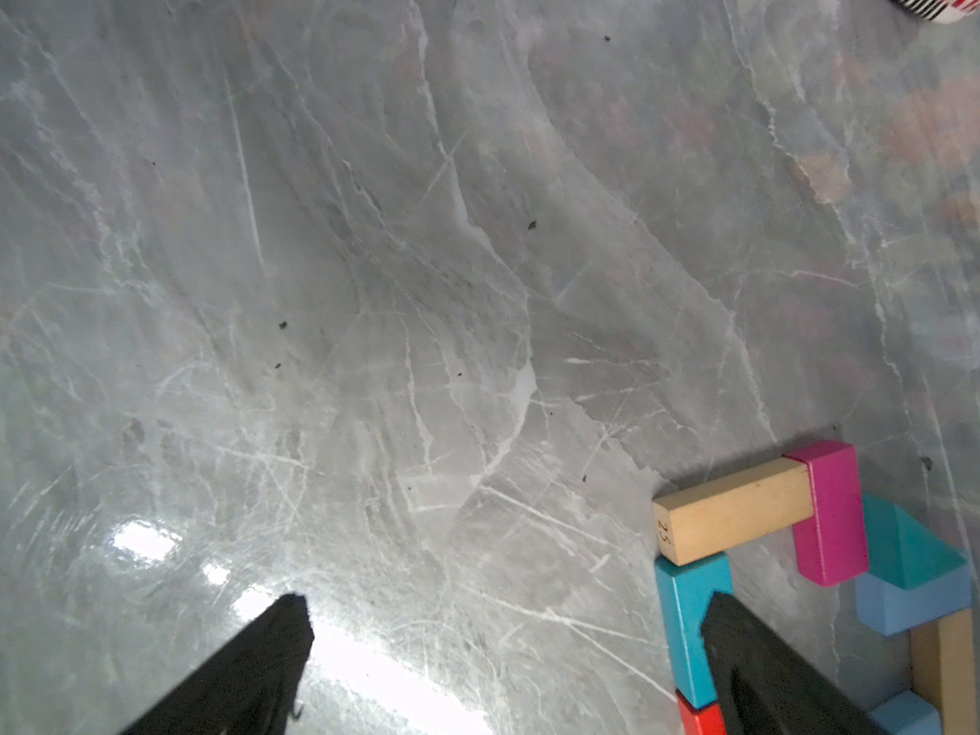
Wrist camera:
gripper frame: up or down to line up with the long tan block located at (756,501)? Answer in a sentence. For pointing at the long tan block located at (756,501), the required vertical shift in the gripper's frame is down.
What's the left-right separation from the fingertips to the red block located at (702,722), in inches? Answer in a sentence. To line the gripper up with the red block located at (702,722), it needs to move 3.3 in to the right.
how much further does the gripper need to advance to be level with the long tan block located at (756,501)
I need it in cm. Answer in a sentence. For the fingertips to be even with the long tan block located at (756,501), the arm must advance 8.5 cm.
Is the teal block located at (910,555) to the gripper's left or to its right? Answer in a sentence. The teal block located at (910,555) is positioned to the gripper's right.
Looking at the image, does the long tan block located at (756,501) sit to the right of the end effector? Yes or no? yes
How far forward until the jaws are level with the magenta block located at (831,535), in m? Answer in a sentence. Counting only the direction the gripper points, the magenta block located at (831,535) is ahead of the jaw tips by 0.085 m.
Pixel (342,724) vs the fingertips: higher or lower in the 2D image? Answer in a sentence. Pixel (342,724) is lower in the 2D image.
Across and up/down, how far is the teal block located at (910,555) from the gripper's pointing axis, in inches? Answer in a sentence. To center the teal block located at (910,555) on the tool axis, the gripper moves 7.2 in to the right and 2.8 in down.
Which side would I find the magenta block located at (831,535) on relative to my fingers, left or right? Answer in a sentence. Aligning the TCP with the magenta block located at (831,535) requires a shift to the right.
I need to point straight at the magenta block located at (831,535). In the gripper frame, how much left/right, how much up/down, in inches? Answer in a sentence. The alignment correction needed for the magenta block located at (831,535) in gripper coordinates is 6.0 in to the right and 2.7 in down.
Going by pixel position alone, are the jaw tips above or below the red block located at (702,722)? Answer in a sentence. In the picture, the jaw tips are above the red block located at (702,722).
